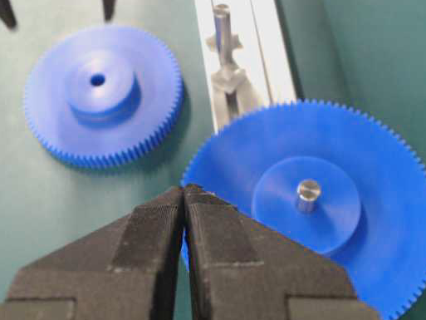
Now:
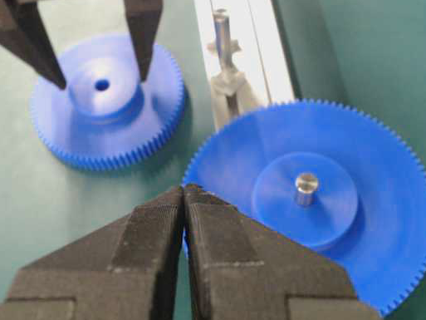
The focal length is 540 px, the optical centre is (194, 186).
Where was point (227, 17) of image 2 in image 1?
[228, 13]
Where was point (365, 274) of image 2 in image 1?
[367, 283]
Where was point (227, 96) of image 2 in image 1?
[227, 94]
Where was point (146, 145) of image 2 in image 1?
[143, 144]
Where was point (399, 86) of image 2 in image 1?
[402, 87]
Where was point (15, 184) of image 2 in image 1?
[7, 182]
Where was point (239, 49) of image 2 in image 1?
[240, 45]
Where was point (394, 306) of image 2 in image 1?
[395, 317]
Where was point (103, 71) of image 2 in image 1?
[98, 66]
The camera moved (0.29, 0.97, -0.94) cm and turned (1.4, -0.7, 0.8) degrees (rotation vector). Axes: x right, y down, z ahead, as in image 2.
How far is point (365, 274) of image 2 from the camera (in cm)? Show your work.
In image 1: (367, 283)
Lens distortion: small
Corrected for the turn = (367, 283) rotated by (-1.4, 0.7, -0.8) degrees = (377, 295)
Parallax in y = 295 − 274 = 21 px
Pixels from centre = 295 − 186 = 109 px
Depth = (focal length × move down − pixels from centre × move ahead) ÷ parallax = (540 × 0.97 − 109 × (-0.94)) ÷ 21 = (523.8 − (-102.46)) ÷ 21 = 626.26 ÷ 21 = 29.8 cm
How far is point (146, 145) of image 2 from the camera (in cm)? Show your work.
In image 1: (143, 144)
Lens distortion: small
Corrected for the turn = (143, 144) rotated by (-1.4, 0.7, -0.8) degrees = (149, 158)
Parallax in y = 158 − 145 = 13 px
Pixels from centre = 158 − 186 = -28 px
Depth = (focal length × move down − pixels from centre × move ahead) ÷ parallax = (540 × 0.97 − (-28) × (-0.94)) ÷ 13 = (523.8 − 26.32) ÷ 13 = 497.48 ÷ 13 = 38.3 cm
